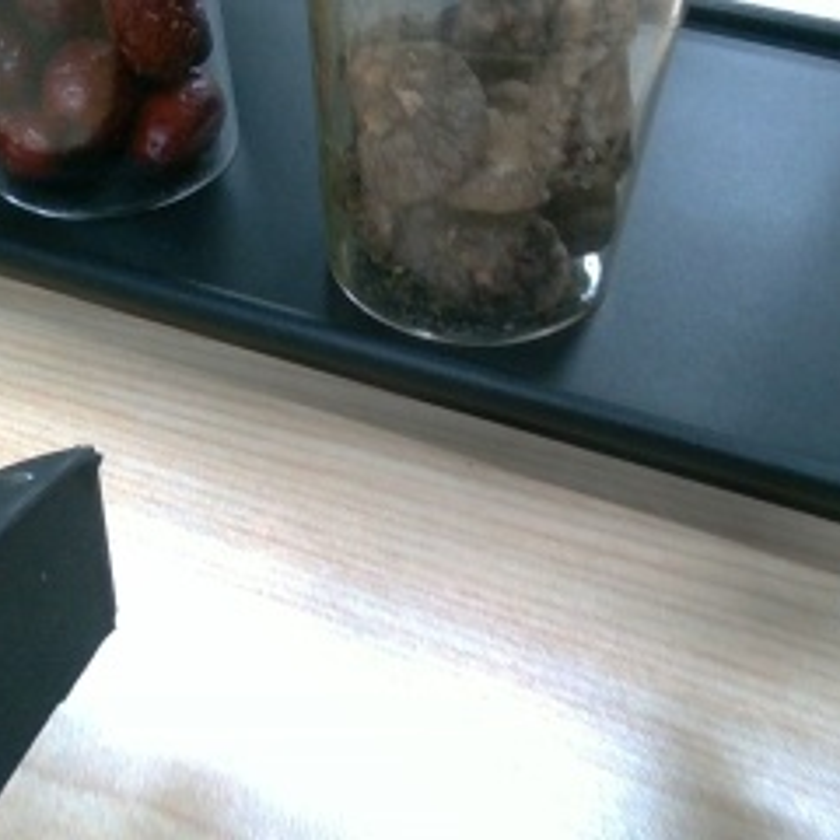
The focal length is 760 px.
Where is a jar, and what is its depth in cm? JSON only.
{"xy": [484, 96], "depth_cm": 12.1}
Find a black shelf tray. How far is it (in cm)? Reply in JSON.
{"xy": [764, 358], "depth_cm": 15.4}
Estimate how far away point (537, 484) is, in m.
0.14
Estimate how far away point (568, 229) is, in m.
0.14
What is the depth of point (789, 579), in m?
0.13
